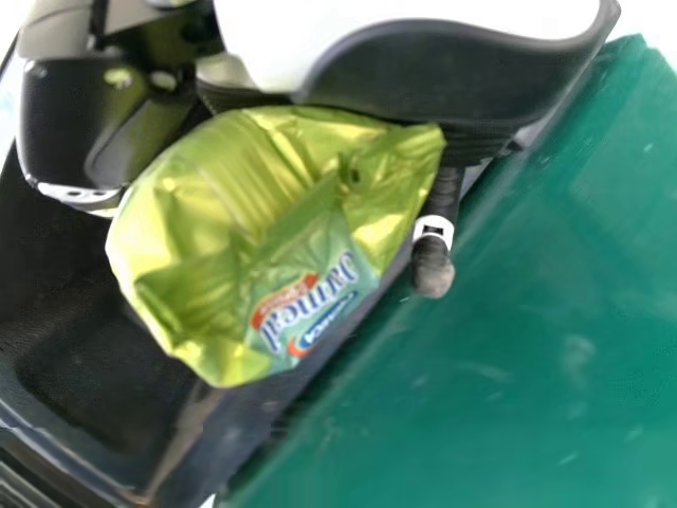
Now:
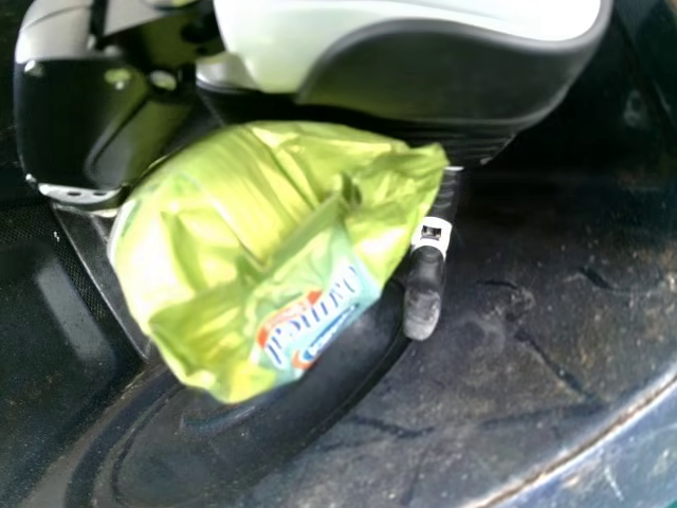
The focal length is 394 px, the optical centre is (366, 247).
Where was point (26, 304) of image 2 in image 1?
[120, 333]
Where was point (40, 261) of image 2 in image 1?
[117, 305]
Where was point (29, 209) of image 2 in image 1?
[94, 275]
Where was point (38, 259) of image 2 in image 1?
[115, 304]
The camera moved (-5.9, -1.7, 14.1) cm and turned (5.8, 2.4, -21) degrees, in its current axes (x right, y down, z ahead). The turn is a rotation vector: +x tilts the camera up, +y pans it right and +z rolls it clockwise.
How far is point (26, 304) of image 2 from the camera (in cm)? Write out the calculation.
In image 1: (120, 333)
Lens distortion: too large to triangulate
Estimated depth ~ 23.4 cm
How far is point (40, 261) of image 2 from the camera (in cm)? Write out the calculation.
In image 1: (117, 305)
Lens distortion: too large to triangulate
Estimated depth ~ 26.3 cm
